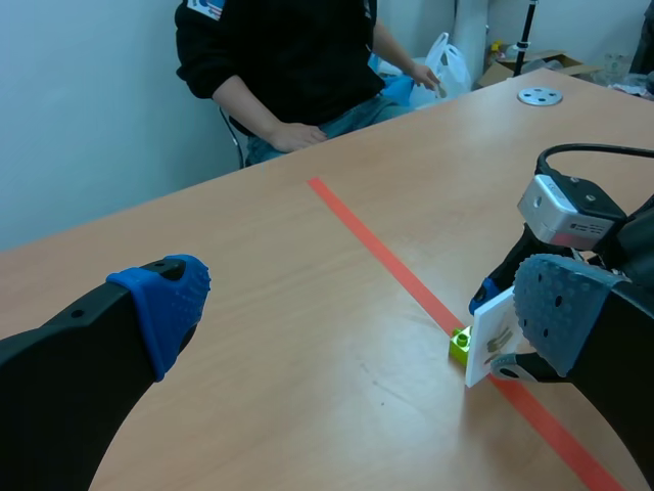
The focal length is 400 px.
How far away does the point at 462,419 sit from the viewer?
32.8 cm

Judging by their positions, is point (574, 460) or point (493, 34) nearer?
point (574, 460)

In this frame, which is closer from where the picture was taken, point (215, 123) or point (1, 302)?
point (1, 302)

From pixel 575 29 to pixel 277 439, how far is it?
9.286ft

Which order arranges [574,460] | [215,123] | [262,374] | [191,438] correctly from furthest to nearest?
[215,123]
[262,374]
[191,438]
[574,460]

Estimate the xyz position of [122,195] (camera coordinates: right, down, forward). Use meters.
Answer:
(-0.521, -0.143, 0.998)

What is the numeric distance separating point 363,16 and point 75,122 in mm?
679

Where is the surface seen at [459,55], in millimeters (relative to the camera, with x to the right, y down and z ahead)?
(598, -916, 1852)

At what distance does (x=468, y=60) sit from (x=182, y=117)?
5.957 feet

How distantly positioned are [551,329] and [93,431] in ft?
0.335

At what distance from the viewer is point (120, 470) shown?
1.064 ft

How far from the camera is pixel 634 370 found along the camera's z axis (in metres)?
0.077

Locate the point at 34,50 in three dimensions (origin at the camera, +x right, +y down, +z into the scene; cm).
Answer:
(-55.6, -38.0, 74.8)

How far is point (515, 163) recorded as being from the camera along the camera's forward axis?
1.935ft

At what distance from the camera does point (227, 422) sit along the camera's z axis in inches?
13.60

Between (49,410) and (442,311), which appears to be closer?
(49,410)

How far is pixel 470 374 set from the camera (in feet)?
1.000

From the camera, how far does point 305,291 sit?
0.448 m

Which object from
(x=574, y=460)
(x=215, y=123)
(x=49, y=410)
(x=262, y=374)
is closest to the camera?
(x=49, y=410)

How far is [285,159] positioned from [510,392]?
481 mm

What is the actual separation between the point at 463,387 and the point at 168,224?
0.437 meters

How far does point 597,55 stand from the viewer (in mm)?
2359

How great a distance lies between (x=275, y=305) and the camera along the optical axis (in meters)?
0.438
